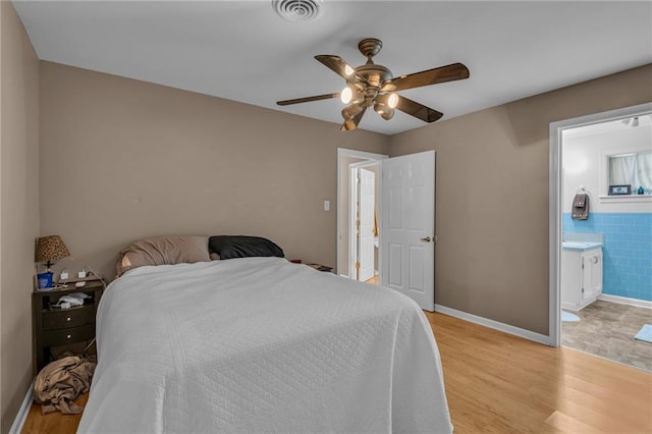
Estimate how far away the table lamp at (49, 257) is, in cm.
242.6
